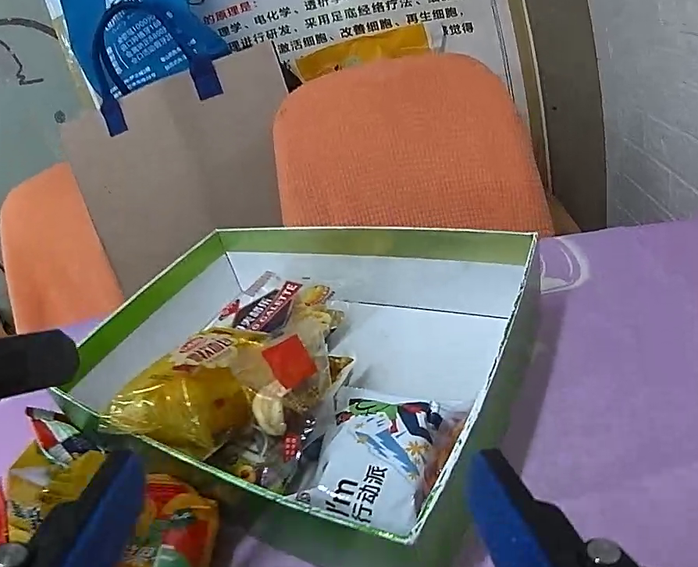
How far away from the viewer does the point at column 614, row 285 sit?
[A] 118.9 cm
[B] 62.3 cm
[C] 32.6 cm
[C] 32.6 cm
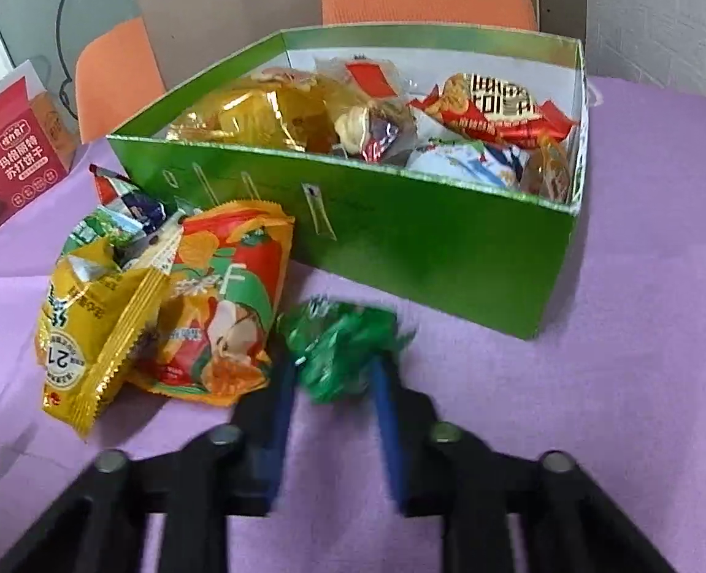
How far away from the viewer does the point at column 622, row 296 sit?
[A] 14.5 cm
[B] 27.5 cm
[A] 14.5 cm
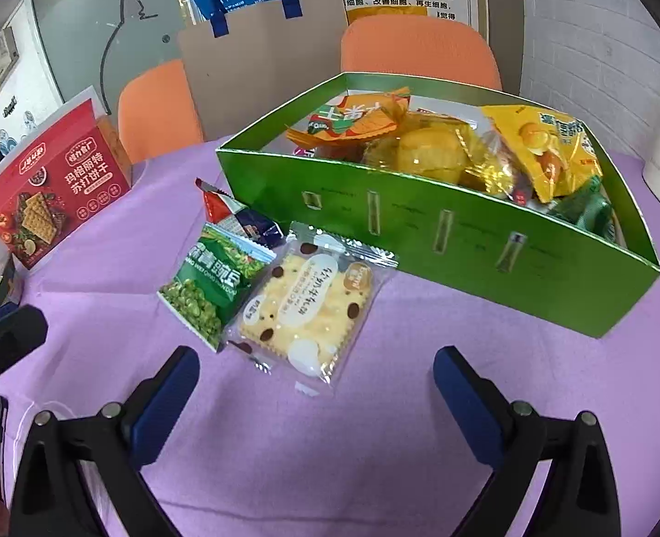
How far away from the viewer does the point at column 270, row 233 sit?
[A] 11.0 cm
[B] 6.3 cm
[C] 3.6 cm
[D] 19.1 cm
[D] 19.1 cm
